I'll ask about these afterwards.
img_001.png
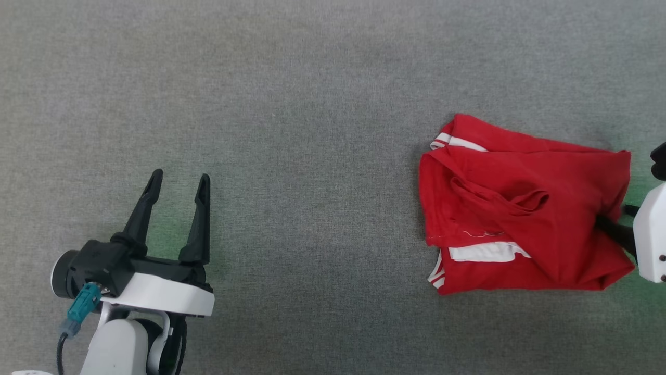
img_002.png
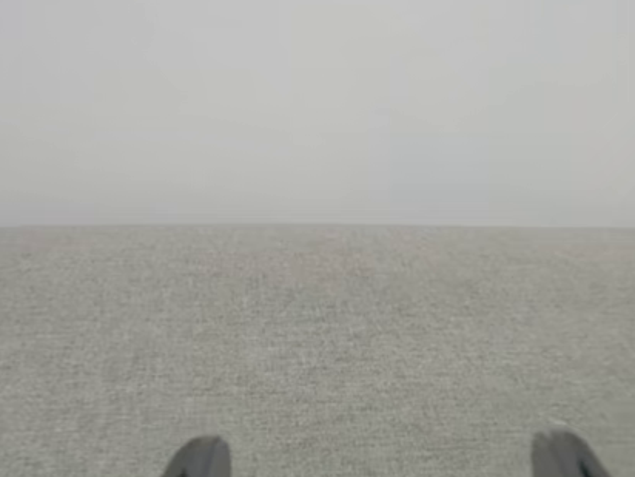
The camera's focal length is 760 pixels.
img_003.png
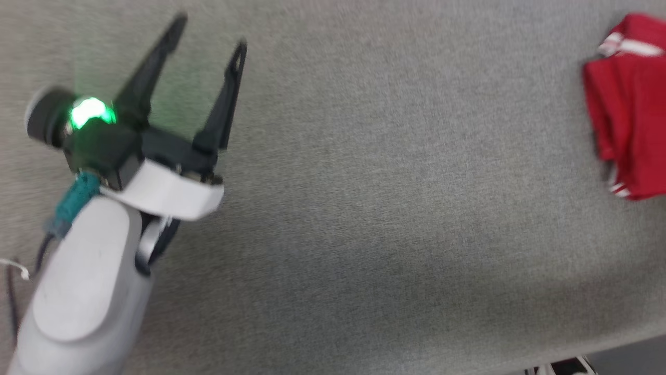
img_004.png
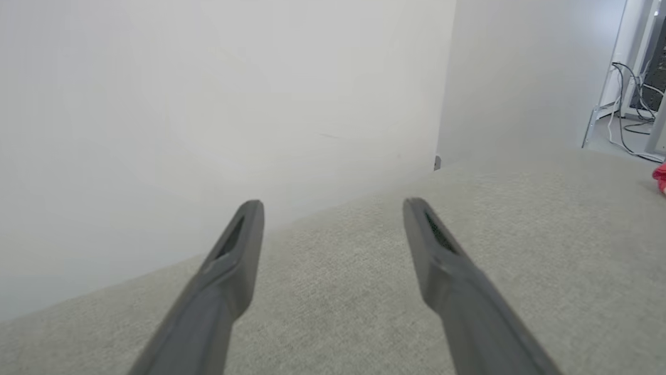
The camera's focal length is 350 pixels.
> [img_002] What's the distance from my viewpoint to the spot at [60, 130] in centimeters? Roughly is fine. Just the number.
52
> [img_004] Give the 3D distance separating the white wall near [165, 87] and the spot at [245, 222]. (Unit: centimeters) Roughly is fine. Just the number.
32
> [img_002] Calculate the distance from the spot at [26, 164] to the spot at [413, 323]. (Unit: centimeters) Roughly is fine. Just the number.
34
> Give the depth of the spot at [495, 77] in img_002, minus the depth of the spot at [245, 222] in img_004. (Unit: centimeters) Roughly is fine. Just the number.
44
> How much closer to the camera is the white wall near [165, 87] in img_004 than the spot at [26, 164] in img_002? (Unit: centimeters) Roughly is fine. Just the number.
18
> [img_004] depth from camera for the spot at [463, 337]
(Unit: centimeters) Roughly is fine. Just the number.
7
